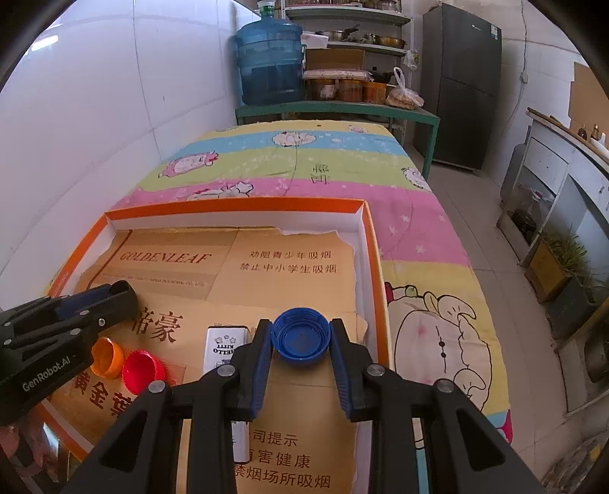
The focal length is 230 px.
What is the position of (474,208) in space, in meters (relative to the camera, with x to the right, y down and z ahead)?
(1.115, -0.368, 1.175)

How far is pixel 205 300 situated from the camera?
0.156 m

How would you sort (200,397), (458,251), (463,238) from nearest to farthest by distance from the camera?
1. (200,397)
2. (458,251)
3. (463,238)

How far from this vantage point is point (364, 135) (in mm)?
430

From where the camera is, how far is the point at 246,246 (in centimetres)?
19.6

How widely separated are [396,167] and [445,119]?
5.612ft

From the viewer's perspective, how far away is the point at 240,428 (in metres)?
0.092

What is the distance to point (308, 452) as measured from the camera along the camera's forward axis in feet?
0.304

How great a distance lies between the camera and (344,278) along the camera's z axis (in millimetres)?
166

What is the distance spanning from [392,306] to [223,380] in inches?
4.86

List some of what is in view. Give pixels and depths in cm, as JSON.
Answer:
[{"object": "bed", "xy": [418, 227], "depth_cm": 21.2}, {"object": "orange tray", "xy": [375, 274], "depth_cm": 13.7}, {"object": "blue cap", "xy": [300, 334], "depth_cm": 12.3}]

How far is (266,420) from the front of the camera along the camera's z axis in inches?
4.14

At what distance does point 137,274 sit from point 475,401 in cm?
28.5

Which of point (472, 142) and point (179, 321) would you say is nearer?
point (179, 321)

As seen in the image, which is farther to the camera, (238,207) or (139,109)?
(139,109)

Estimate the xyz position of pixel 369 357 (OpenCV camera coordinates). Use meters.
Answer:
(0.027, 0.037, 0.085)

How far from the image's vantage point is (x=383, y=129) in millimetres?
490

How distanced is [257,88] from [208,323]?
0.968m
